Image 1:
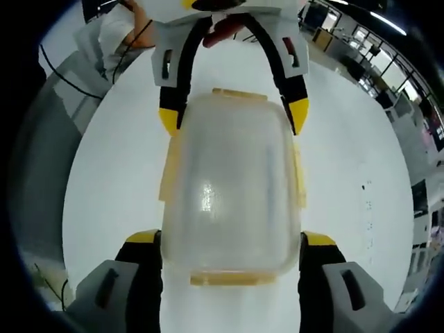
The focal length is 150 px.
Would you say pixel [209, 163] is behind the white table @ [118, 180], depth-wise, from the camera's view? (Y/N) N
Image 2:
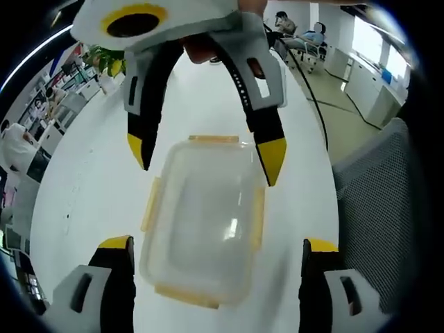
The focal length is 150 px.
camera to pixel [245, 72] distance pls 2.9 inches
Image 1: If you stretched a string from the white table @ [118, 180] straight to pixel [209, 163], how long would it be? 5.7 inches
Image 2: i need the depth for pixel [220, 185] 8.8 inches
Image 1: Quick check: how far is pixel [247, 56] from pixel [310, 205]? 15.3 inches
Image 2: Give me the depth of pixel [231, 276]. 6.1 inches
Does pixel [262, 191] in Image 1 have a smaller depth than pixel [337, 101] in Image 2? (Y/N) Y
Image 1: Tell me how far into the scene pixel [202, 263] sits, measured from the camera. 4.0 inches
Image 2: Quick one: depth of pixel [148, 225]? 7.8 inches
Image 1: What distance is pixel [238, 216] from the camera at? 4.7 inches
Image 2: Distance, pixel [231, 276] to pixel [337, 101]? 106.2 inches
